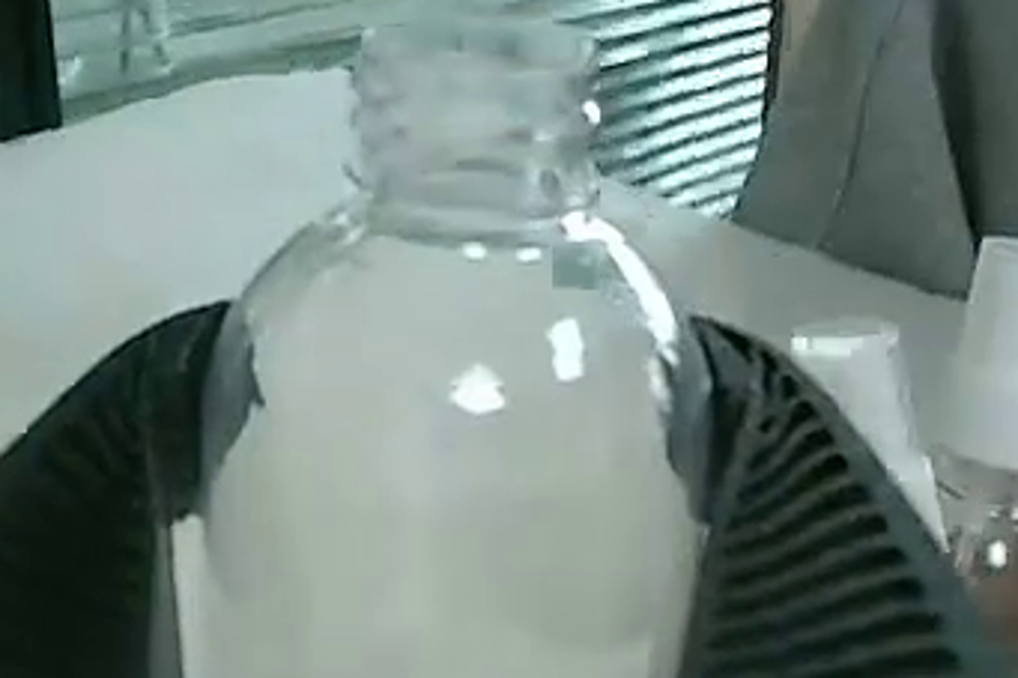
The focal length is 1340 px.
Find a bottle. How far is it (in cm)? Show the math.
Position in the image: (461, 383)
Edges: (207, 428), (702, 462)
Apparent size = sqrt((702 - 207)^2 + (462 - 428)^2) = 496 px
Physical size ≈ 4.4 cm
Distance from the camera = focal length * physical size / apparent size = 1340 * 4.4 / 496 = 11.9 cm
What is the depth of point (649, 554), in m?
0.116
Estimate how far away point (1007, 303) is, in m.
0.278
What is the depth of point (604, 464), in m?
0.113
